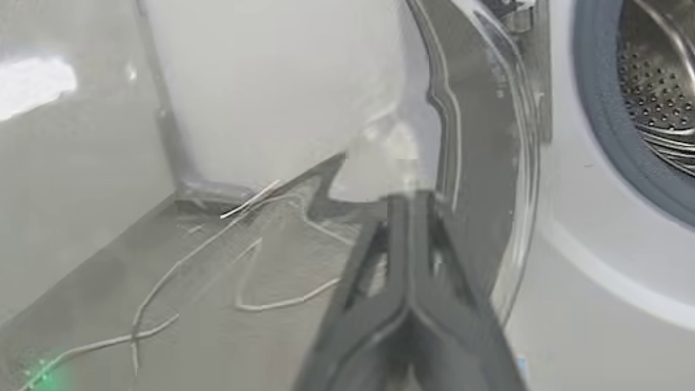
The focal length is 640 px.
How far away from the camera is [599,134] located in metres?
0.487

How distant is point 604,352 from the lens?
21.82 inches

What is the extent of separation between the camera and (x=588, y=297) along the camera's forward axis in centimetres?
53.4

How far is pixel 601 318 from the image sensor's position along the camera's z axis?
0.539 meters
